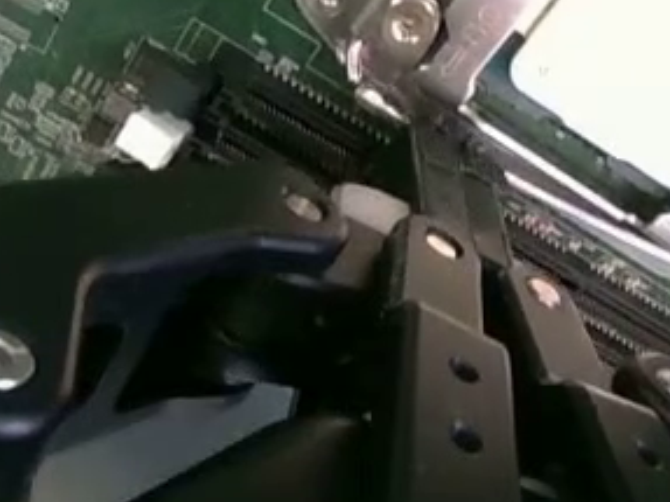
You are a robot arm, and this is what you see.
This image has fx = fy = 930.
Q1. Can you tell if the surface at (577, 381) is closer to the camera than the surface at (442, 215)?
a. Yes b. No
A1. a

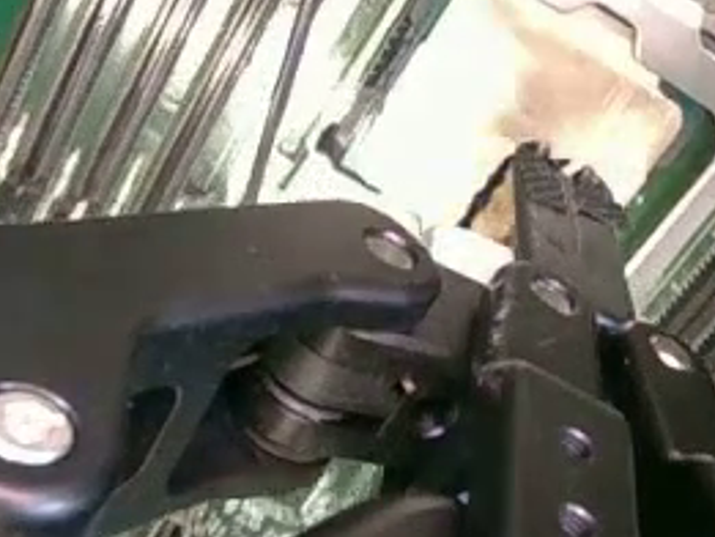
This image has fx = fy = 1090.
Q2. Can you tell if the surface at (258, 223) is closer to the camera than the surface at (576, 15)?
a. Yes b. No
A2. a

